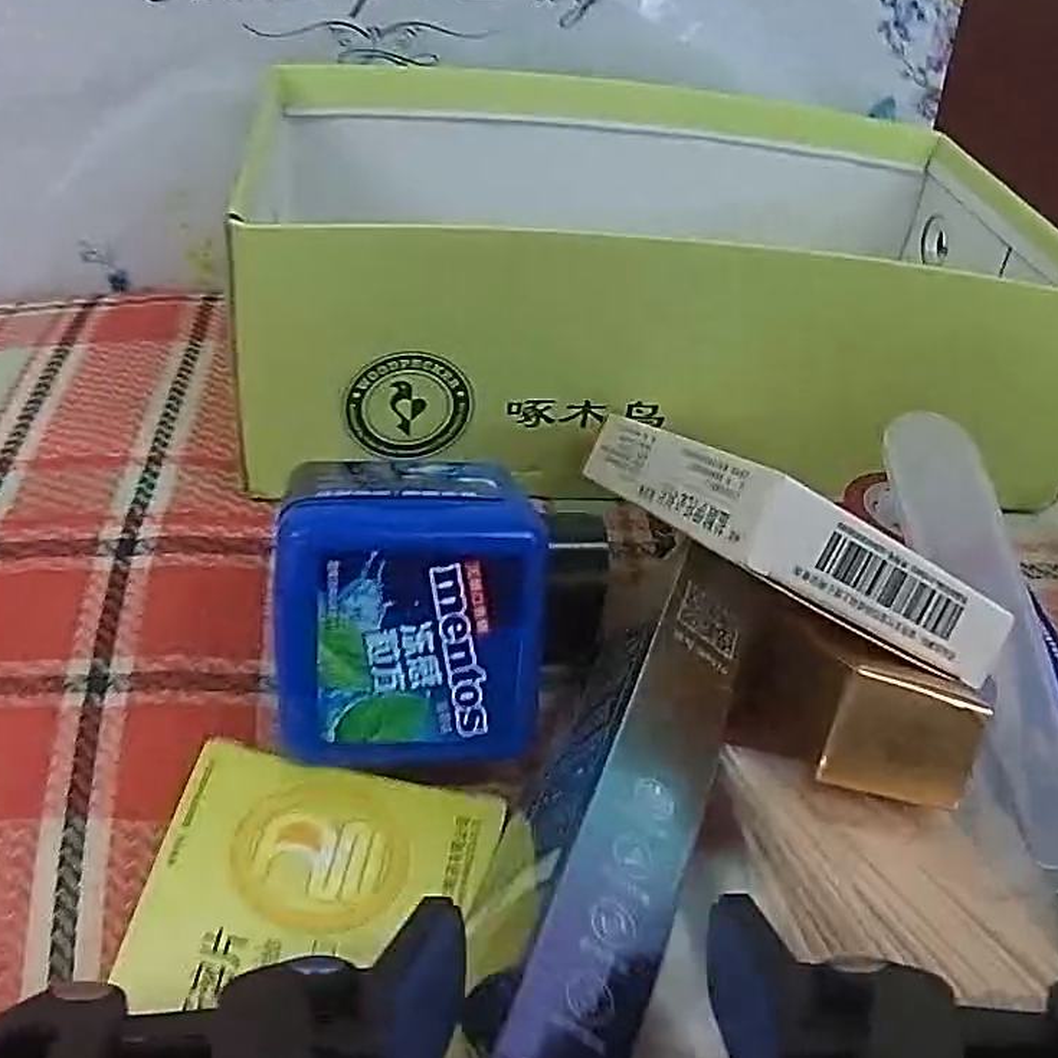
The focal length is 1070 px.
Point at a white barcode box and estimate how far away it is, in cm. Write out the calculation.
Position in the image: (802, 559)
Edge pixels: (777, 586), (827, 497)
Apparent size = √((827 - 777)² + (586 - 497)²) = 102 px
Actual size ≈ 1.9 cm
Depth = focal length · actual size / apparent size = 1070 · 1.9 / 102 = 19.9 cm
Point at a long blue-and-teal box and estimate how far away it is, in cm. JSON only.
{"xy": [622, 819], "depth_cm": 17.7}
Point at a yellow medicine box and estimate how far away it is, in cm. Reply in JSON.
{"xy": [300, 887], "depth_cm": 19.5}
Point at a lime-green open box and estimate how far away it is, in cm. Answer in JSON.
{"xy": [678, 315], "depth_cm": 27.8}
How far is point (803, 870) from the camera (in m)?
0.19
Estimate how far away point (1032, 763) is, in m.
0.23
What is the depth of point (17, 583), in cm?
26.1
